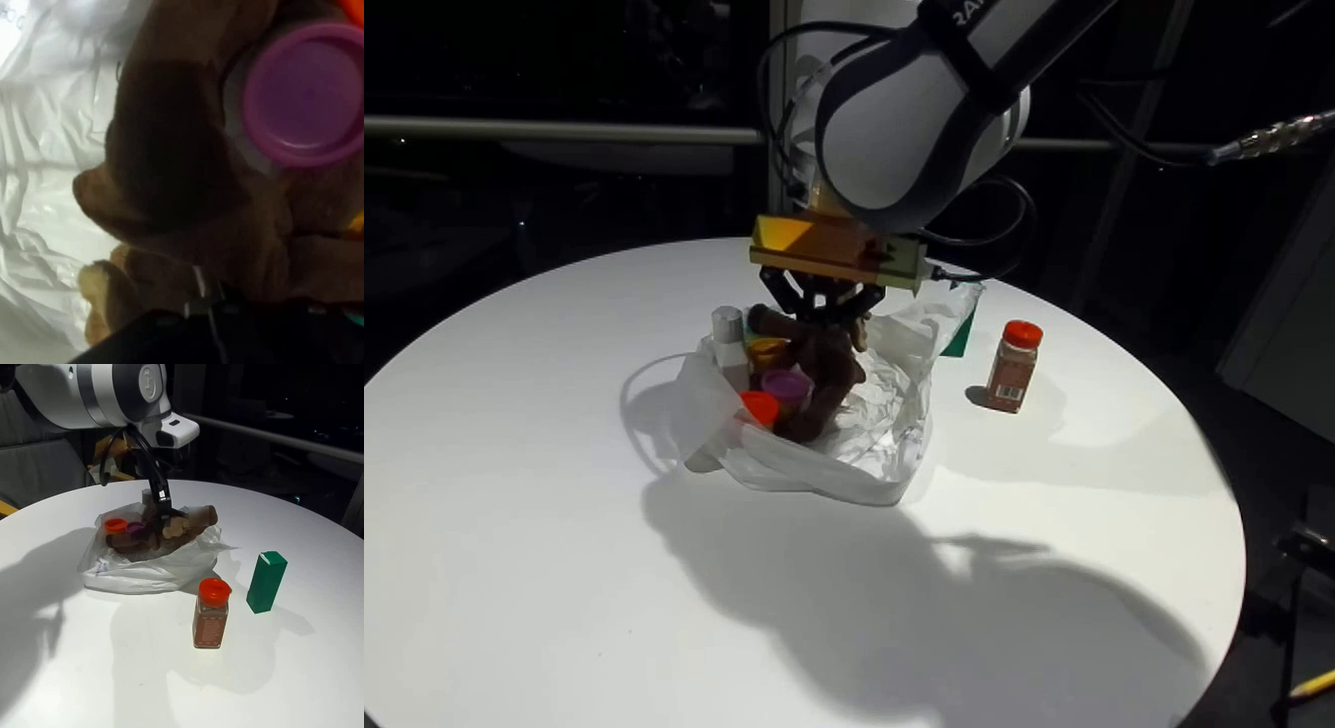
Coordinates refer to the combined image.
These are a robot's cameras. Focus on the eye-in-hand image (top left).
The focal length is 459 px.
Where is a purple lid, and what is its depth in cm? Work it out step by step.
Pixel: (318, 94)
Endpoints: (298, 26), (331, 162)
Size in the image = sqrt((331 - 298)**2 + (162 - 26)**2) = 140 px
Actual size ~ 5.0 cm
Distance from the camera = focal length * actual size / size in the image = 459 * 5.0 / 140 = 16.4 cm
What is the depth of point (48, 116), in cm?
19.9
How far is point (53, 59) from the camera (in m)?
0.188
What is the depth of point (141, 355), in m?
0.106
